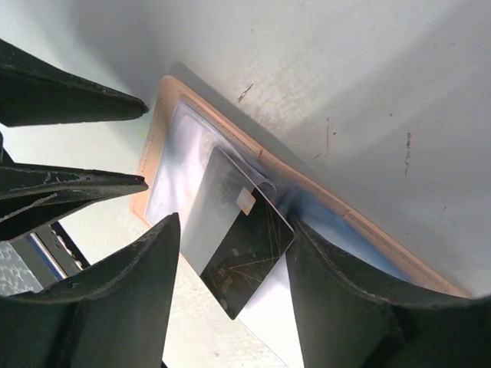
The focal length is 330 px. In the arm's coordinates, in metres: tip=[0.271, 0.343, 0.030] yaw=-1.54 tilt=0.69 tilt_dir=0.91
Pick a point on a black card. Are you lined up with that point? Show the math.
Black card: pixel (245, 261)
Spot straight below the gripper: (238, 215)
Gap right in the image ≈ 0.005 m
Gap up in the image ≈ -0.023 m
Image right, in the arm's axes = (cos(yaw), sin(yaw)) = (cos(-1.54), sin(-1.54)) = (0.031, -1.000)
Image up, in the arm's axes = (-sin(yaw), cos(yaw)) = (1.000, 0.031)
Move = gap right × image right + gap up × image up = 0.005 × (0.031, -1.000) + (-0.023) × (1.000, 0.031) = (-0.023, -0.006) m
New position = tip + move = (0.271, 0.343) + (-0.023, -0.006) = (0.248, 0.337) m
Distance to move = √((-0.023)² + (-0.006)²) = 0.024 m
Lined up (within 0.02 m)? 0.024 ≥ 0.02, so no
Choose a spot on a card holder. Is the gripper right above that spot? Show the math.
Card holder: pixel (151, 154)
Spot straight below the gripper: (238, 215)
Gap right in the image ≈ -0.065 m
Gap up in the image ≈ 0.012 m
Image right, in the arm's axes = (cos(yaw), sin(yaw)) = (cos(-1.54), sin(-1.54)) = (0.031, -1.000)
Image up, in the arm's axes = (-sin(yaw), cos(yaw)) = (1.000, 0.031)
Move = gap right × image right + gap up × image up = -0.065 × (0.031, -1.000) + 0.012 × (1.000, 0.031) = (0.010, 0.065) m
New position = tip + move = (0.271, 0.343) + (0.010, 0.065) = (0.281, 0.408) m
Distance to move = √(0.010² + 0.065²) = 0.066 m
Lined up (within 0.02 m)? 0.066 ≥ 0.02, so no
